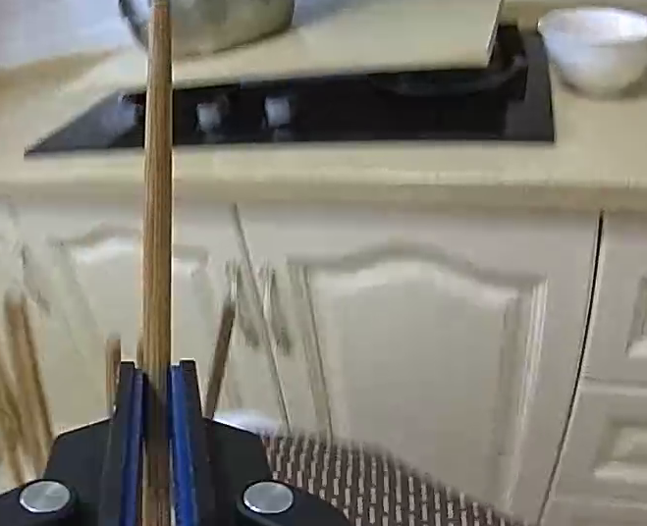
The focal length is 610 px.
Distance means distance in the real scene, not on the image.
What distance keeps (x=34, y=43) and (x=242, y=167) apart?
3.422 feet

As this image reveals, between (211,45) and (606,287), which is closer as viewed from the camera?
(606,287)

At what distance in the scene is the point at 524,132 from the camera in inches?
24.47

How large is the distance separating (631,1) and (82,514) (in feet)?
3.660

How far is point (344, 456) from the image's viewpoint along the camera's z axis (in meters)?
0.428

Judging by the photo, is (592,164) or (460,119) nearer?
(592,164)

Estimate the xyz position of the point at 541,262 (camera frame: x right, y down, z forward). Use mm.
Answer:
(228, 2, 600)

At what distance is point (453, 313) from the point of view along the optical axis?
0.677 meters

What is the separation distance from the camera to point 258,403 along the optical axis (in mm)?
900

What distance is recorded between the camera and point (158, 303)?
13.3 centimetres

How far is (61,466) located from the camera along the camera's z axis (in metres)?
0.084

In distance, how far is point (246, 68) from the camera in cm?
74.7

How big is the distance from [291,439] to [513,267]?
30.3 cm

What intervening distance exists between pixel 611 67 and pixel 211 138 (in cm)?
51.0

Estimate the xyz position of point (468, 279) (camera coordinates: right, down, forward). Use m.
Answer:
(0.158, 0.018, 0.642)

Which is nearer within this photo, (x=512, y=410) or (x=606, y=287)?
(x=606, y=287)

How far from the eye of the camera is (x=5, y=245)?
2.992ft

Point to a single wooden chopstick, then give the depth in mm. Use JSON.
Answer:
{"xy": [158, 213], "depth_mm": 141}
